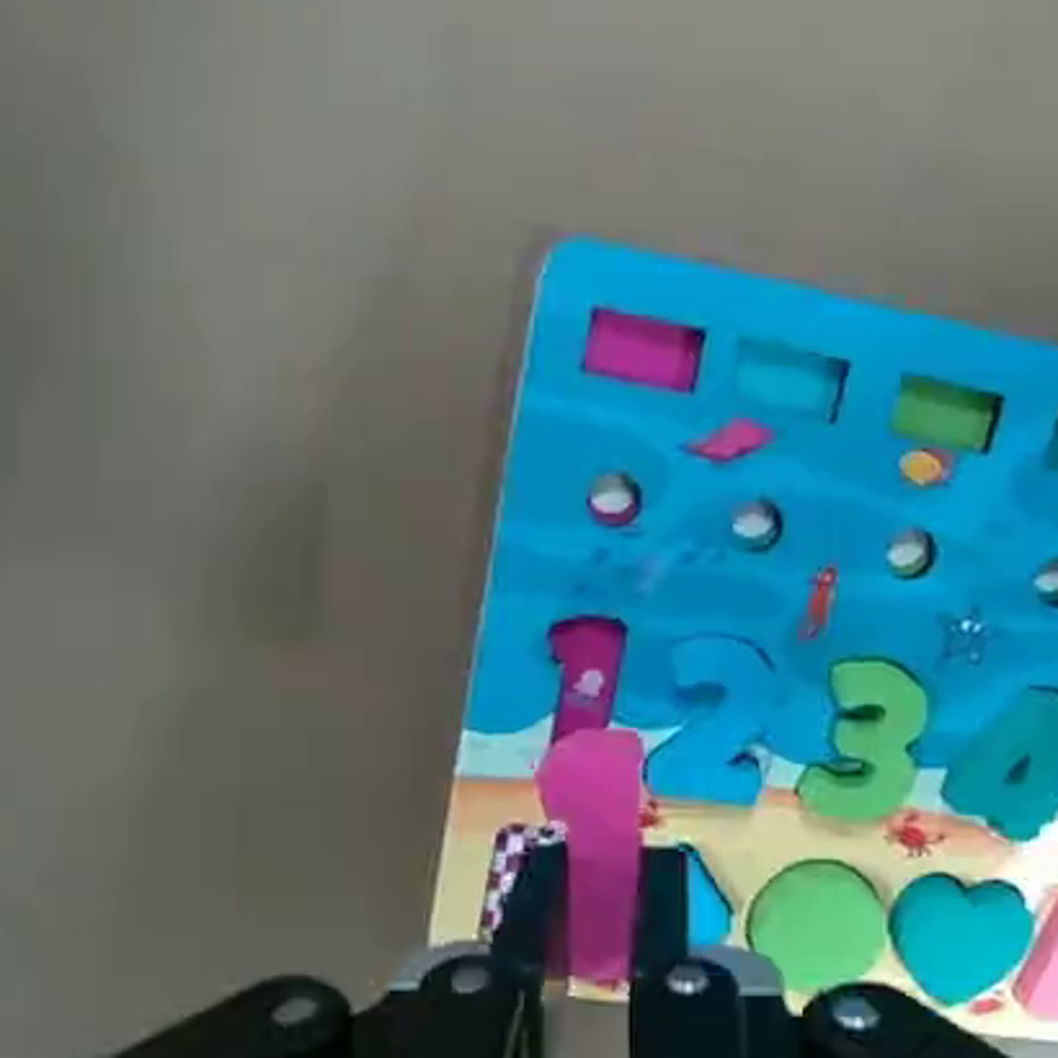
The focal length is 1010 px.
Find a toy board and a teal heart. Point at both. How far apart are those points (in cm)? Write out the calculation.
Toy board: at (1033, 677), depth ≈ 23.9 cm
Teal heart: at (958, 935), depth ≈ 24.8 cm
Offset in the image plane ≈ 6.7 cm
Depth offset = 24.8 − 23.9 = 0.9 cm
Distance = √(offset in the image plane² + depth offset²) = √(6.7² + 0.9²) = 6.8 cm
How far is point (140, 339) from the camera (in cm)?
20.0
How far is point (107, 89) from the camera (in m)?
0.189
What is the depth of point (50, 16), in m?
0.186
